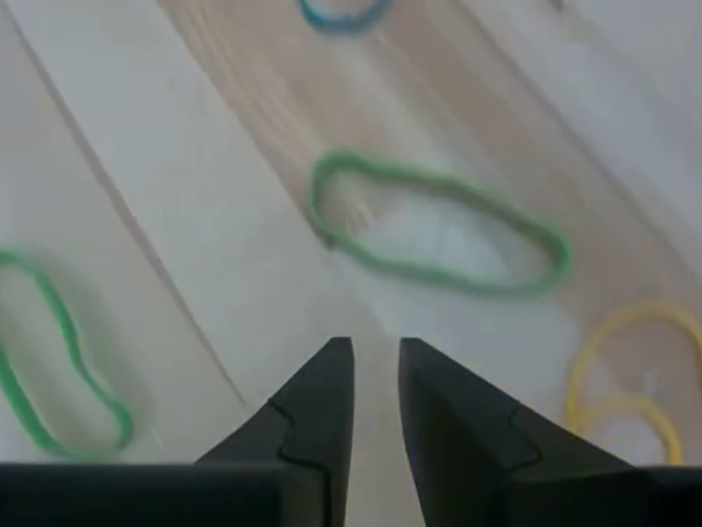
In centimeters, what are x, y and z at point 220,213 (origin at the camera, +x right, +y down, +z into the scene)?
(-4.0, -1.5, 16.0)

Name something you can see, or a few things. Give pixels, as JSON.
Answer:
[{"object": "green band", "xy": [437, 236]}]

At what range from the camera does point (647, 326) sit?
0.485ft

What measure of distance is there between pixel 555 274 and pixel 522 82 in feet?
0.193

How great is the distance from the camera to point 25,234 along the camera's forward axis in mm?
161

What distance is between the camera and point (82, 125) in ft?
0.550

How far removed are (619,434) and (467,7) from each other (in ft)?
0.434

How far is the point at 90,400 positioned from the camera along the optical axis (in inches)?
5.94

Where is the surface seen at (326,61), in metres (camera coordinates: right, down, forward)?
(-0.008, -0.064, 0.167)

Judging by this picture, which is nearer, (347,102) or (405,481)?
(405,481)

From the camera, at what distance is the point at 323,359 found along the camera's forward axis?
0.304 ft

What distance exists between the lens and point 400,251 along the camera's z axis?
0.155 meters

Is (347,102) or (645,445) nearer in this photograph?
(645,445)

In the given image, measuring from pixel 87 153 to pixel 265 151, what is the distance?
5.8 centimetres

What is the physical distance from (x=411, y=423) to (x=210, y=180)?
101 mm

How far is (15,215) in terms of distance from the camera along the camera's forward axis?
16.3cm

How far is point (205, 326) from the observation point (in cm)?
15.3
